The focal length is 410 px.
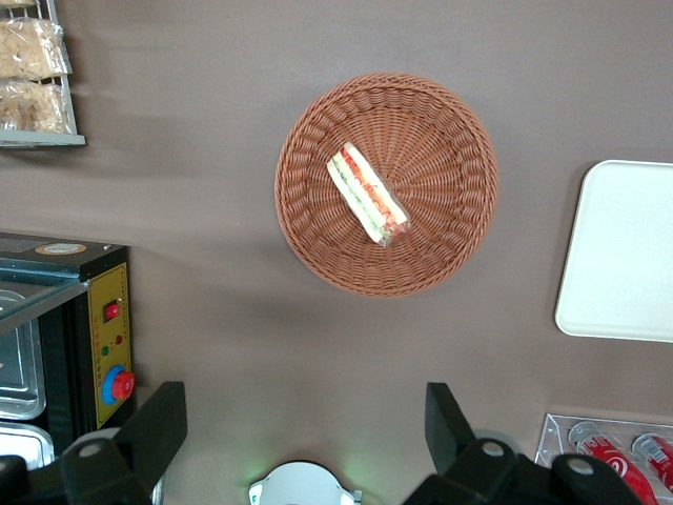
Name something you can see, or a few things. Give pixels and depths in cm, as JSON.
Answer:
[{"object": "basket", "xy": [314, 125], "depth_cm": 53.8}, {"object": "sandwich", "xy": [366, 193], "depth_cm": 50.2}]

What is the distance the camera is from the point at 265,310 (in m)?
0.65

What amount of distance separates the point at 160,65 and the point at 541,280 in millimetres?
634

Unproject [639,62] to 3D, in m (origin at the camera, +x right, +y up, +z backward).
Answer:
(0.397, 0.258, -0.537)

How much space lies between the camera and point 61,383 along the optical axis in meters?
0.54

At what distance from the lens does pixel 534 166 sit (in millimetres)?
576

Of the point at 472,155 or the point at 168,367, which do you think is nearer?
the point at 472,155

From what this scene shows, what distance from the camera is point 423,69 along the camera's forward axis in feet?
1.80

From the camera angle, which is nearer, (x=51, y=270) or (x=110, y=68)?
(x=51, y=270)

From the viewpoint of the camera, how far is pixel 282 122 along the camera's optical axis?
575mm

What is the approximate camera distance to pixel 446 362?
2.160 ft

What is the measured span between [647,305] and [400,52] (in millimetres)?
527

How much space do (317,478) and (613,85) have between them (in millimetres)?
740

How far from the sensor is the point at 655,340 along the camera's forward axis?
0.63 meters

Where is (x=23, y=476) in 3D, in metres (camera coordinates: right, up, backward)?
(-0.077, -0.053, -0.100)

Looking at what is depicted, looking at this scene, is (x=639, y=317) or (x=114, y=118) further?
(x=639, y=317)

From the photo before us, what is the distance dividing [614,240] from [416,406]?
398 millimetres

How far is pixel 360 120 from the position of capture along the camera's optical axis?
0.56 metres
